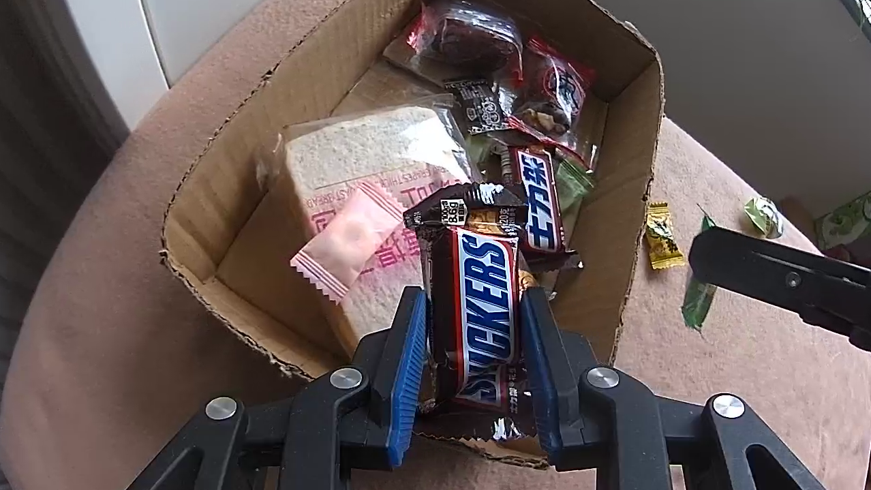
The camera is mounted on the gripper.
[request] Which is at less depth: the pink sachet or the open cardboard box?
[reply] The pink sachet
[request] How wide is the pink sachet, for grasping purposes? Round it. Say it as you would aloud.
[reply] Two centimetres
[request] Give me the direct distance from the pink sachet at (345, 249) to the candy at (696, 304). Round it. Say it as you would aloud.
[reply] Twelve centimetres
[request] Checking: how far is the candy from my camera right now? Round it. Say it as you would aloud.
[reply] Twelve centimetres
